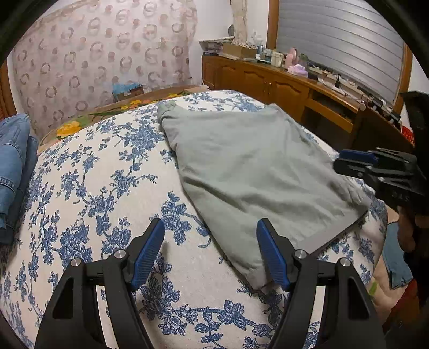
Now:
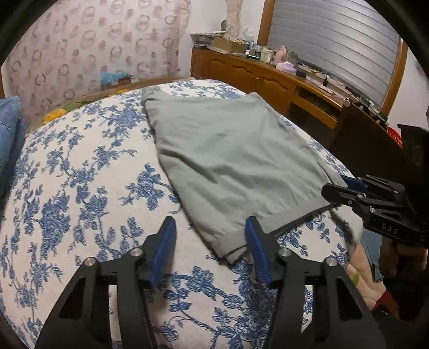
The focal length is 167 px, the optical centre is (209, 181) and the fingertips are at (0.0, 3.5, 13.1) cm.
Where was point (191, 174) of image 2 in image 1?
[218, 204]
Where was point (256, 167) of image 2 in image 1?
[285, 193]
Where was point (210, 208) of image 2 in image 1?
[242, 240]
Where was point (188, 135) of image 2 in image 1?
[211, 159]
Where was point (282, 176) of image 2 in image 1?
[311, 200]
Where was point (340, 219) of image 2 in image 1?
[364, 238]
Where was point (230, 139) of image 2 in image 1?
[255, 161]
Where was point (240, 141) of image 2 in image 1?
[265, 162]
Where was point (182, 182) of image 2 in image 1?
[210, 213]
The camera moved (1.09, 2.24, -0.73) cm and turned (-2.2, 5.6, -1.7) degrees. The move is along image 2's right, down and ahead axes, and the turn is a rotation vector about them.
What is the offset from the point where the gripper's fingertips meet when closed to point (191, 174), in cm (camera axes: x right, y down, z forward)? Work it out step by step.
Match in image 1: (218, 204)
Lens distortion: small
Corrected for the turn = (218, 204) rotated by (2.2, -5.6, 1.7) degrees = (201, 198)
Shift in y = 198 - 174 = 24 px
Pixels from centre = 198 - 181 = 17 px
Depth = (focal length · move down - pixels from centre · move ahead) / shift = (167 · 2.24 - 17 · (-0.73)) / 24 = (374.08 - (-12.41)) / 24 = 386.49 / 24 = 16.1 cm
Right of the camera = (x - centre x) · depth / focal length = (191 - 209) · 16.1 / 167 = -1.7 cm
Down from the camera = (y - centre y) · depth / focal length = (174 - 181) · 16.1 / 167 = -0.7 cm
From the fingertips = (right, down, depth) - fingertips = (-1.7, -0.7, 16.1) - (0.0, 3.5, 13.1) = (-1.7, -4.2, 3.0) cm
Between the fingers? no
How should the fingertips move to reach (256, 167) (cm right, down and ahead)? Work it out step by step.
Match in image 1: (285, 193)
Lens distortion: small
Corrected for the turn = (285, 193) rotated by (2.2, -5.6, 1.7) degrees = (266, 188)
Shift in y = 188 - 167 = 21 px
Pixels from centre = 188 - 181 = 7 px
Depth = (focal length · move down - pixels from centre · move ahead) / shift = (167 · 2.24 - 7 · (-0.73)) / 21 = (374.08 - (-5.11)) / 21 = 379.19 / 21 = 18.1 cm
Right of the camera = (x - centre x) · depth / focal length = (256 - 209) · 18.1 / 167 = 5.1 cm
Down from the camera = (y - centre y) · depth / focal length = (167 - 181) · 18.1 / 167 = -1.5 cm
From the fingertips = (right, down, depth) - fingertips = (5.1, -1.5, 18.1) - (0.0, 3.5, 13.1) = (5.1, -5.0, 5.0) cm
Between the fingers? no
